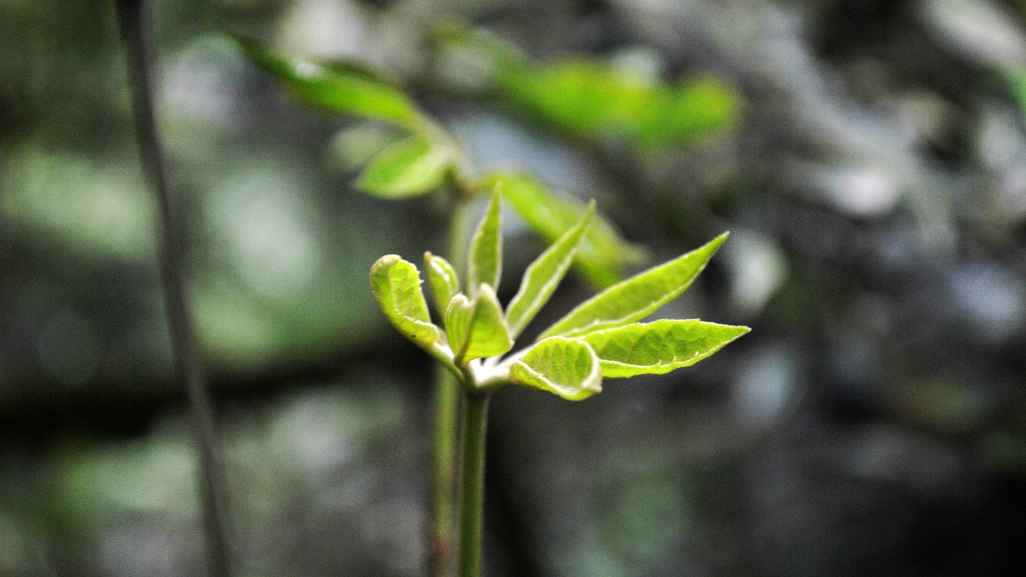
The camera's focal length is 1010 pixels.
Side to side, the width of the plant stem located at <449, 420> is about 0.6 centimeters.
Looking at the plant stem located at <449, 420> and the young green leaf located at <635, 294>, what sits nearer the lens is the young green leaf.
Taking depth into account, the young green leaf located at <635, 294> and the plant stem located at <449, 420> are 9.6 centimeters apart.
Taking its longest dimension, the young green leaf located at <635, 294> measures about 3.4 centimeters.
